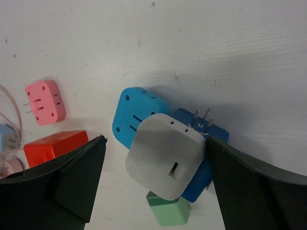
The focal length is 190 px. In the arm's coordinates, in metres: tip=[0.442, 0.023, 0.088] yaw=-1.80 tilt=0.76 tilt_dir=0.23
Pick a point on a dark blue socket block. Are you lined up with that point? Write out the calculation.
Dark blue socket block: at (196, 187)
Where the gripper would land, going straight down: (155, 140)
Offset right in the image ≈ 0.031 m
Offset up in the image ≈ -0.044 m
Image right, in the arm's axes = (cos(yaw), sin(yaw)) = (cos(-1.80), sin(-1.80)) = (-0.227, -0.974)
Image up, in the arm's axes = (-sin(yaw), cos(yaw)) = (0.974, -0.227)
Move = offset right × image right + offset up × image up = 0.031 × (-0.227, -0.974) + (-0.044) × (0.974, -0.227) = (-0.050, -0.020) m
New position = tip + move = (0.442, 0.023) + (-0.050, -0.020) = (0.392, 0.003) m
Length of the move = √((-0.050)² + (-0.020)²) = 0.054 m
Lined up (within 0.02 m)? 0.054 ≥ 0.02, so no
